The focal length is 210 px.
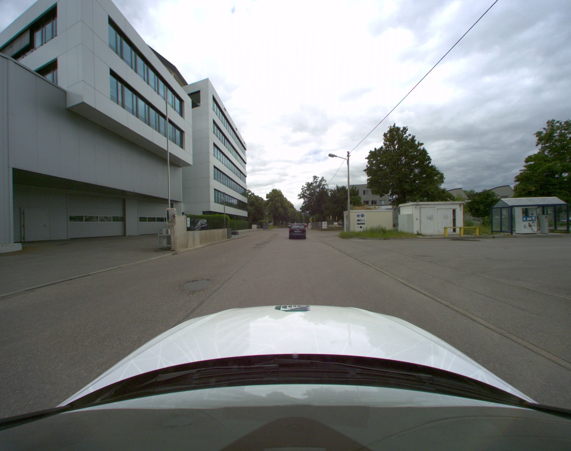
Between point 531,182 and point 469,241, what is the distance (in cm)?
2470

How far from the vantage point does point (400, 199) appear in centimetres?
3006

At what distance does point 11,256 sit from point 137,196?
13282 millimetres

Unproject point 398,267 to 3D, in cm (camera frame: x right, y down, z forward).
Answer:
(370, 145, 723)

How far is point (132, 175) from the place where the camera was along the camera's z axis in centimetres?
1819

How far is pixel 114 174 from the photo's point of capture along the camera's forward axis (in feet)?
52.9

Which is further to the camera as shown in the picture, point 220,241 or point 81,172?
point 220,241

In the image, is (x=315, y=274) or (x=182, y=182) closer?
(x=315, y=274)

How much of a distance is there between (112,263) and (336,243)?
13.4 meters

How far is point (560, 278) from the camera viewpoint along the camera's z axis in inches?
204

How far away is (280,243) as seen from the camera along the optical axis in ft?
57.2

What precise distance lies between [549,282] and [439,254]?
455cm

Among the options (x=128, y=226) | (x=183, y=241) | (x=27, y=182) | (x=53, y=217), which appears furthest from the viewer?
(x=128, y=226)

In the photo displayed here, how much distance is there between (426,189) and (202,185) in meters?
30.2

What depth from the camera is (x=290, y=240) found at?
20.6 m

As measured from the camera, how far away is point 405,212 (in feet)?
72.0

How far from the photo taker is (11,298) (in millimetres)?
4462

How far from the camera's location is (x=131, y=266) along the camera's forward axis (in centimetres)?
804

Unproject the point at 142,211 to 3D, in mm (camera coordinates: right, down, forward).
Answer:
(-15192, -1294, 22036)

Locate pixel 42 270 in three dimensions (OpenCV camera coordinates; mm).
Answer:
(-7900, 1454, 6837)

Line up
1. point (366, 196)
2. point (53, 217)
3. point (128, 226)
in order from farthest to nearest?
point (366, 196), point (128, 226), point (53, 217)

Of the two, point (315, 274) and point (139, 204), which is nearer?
point (315, 274)

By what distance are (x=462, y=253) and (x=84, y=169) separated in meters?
22.2
